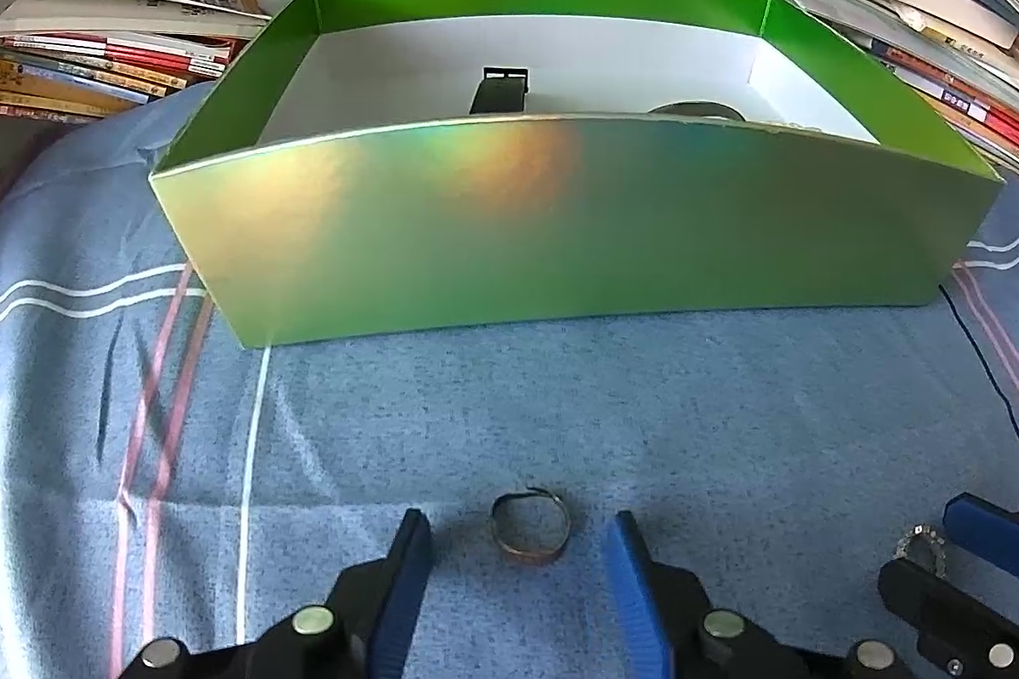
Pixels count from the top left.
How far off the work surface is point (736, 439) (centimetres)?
0.0
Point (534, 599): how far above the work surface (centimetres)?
0.0
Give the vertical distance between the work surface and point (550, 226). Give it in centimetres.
4.0
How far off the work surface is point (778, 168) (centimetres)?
6.2
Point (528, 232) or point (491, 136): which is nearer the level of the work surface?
point (528, 232)
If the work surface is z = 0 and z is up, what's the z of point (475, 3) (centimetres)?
4.8
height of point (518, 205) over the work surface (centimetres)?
4.8
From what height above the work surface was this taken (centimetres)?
12.9
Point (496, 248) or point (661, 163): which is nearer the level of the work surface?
point (496, 248)
